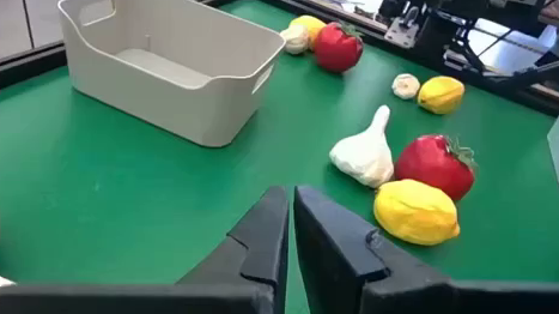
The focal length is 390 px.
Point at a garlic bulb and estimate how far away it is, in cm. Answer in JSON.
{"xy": [360, 154], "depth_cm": 35.9}
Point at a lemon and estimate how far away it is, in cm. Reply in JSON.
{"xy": [415, 211], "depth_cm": 30.7}
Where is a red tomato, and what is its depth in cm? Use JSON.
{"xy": [339, 42], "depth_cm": 54.0}
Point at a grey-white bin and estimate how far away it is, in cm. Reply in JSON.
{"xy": [169, 59], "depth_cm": 47.8}
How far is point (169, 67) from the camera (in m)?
0.467
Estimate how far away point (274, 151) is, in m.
0.390
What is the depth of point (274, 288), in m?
0.061
